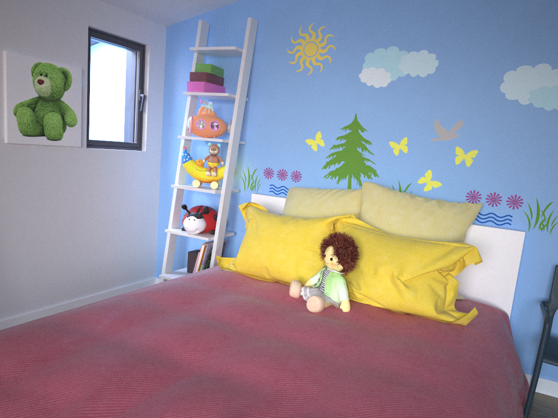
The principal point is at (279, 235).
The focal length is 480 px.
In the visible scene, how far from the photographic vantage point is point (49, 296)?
2796mm

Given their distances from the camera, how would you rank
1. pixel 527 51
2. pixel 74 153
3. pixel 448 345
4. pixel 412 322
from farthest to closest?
1. pixel 74 153
2. pixel 527 51
3. pixel 412 322
4. pixel 448 345

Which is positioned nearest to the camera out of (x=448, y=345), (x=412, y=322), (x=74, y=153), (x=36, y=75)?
(x=448, y=345)

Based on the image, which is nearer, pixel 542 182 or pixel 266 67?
pixel 542 182

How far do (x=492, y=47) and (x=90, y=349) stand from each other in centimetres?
225

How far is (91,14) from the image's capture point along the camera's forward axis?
274cm

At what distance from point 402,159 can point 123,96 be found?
1.82m

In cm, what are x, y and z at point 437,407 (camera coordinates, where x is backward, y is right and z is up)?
(-131, 43, -47)

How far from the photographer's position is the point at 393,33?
2.59 m

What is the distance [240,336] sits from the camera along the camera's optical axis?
1647 millimetres

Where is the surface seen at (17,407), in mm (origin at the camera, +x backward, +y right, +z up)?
(-1162, -629, -414)

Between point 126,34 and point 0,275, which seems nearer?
point 0,275

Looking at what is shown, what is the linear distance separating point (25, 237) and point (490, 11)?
104 inches

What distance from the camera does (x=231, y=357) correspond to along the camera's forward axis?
146 cm

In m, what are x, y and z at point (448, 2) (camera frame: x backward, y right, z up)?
(-2.44, 0.86, 1.18)

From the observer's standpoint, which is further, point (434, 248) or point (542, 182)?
point (542, 182)

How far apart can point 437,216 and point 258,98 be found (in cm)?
137

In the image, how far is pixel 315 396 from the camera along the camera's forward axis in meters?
1.30

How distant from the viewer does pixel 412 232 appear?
2282 millimetres

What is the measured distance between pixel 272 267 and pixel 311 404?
107 cm

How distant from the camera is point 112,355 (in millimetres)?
1395

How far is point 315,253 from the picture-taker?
2236 millimetres

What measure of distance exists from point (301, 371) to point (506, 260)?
146cm
